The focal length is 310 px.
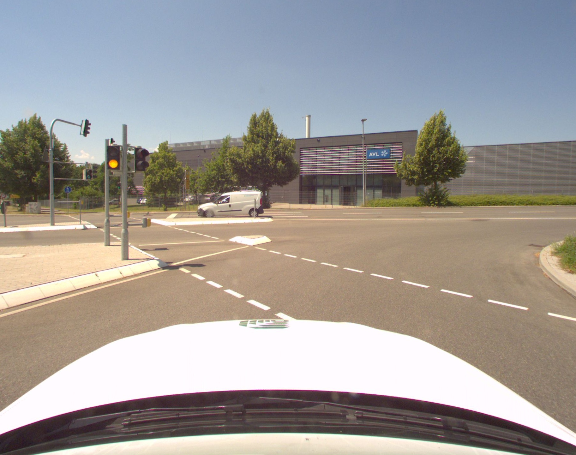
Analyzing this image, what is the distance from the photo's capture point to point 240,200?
21.0 metres

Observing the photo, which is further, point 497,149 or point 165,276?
point 497,149

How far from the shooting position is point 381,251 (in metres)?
9.87

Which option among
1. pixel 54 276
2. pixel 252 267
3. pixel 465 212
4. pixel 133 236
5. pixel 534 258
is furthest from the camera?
pixel 465 212

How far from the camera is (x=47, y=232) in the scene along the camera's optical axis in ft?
44.3

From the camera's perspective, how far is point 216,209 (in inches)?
817

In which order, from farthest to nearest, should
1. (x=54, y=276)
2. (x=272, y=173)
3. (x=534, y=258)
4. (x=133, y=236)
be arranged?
(x=272, y=173) → (x=133, y=236) → (x=534, y=258) → (x=54, y=276)

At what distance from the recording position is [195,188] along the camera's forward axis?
155 ft

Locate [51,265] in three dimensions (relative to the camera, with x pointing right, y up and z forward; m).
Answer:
(-5.14, -0.82, 6.27)

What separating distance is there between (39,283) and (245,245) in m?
6.22

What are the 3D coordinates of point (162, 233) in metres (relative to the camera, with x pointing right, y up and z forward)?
(-5.74, -0.26, 13.47)

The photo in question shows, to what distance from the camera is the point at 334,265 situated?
25.5ft

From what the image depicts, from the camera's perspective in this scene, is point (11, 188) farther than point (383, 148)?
No

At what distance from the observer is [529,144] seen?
1685 inches

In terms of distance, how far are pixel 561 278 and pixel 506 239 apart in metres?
7.16

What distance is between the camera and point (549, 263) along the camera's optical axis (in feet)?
26.4

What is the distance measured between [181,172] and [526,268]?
31.1 metres

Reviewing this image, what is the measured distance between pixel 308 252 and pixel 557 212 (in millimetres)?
22731

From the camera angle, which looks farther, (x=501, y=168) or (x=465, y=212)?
(x=501, y=168)

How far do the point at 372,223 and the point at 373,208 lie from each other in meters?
10.8

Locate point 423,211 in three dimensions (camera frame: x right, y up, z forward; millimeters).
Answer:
(10556, 1314, 25326)

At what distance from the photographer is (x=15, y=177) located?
99.2 ft

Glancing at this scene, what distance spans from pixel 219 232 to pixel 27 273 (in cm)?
860
